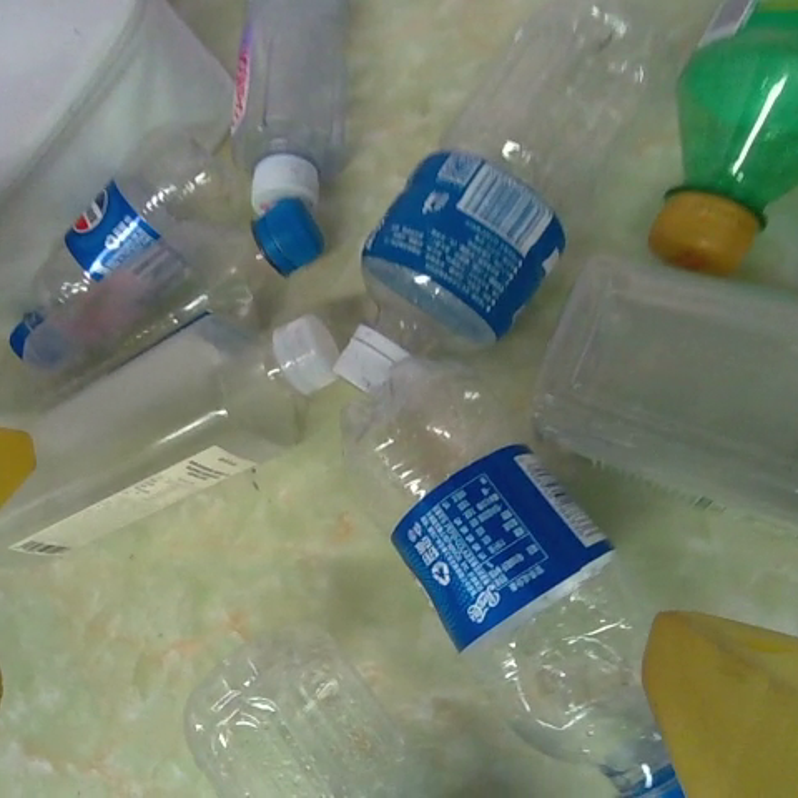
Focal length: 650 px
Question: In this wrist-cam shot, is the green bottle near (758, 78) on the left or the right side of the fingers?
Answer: right

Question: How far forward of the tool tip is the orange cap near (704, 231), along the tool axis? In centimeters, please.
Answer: 14.1cm

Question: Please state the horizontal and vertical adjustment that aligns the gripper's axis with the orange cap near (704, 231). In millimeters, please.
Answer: 126mm to the right, 35mm up

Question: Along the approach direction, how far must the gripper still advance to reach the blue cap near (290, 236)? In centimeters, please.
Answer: 22.2cm

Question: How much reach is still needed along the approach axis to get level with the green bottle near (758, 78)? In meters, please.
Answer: 0.150m

